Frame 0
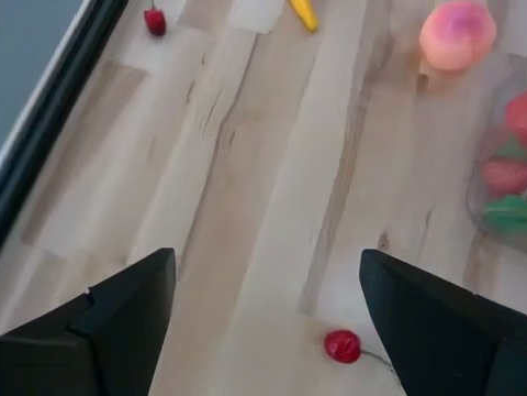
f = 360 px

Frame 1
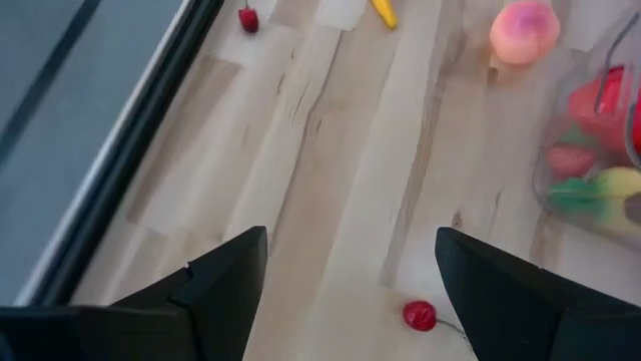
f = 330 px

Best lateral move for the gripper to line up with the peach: right.
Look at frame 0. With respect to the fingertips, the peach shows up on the right side of the frame.
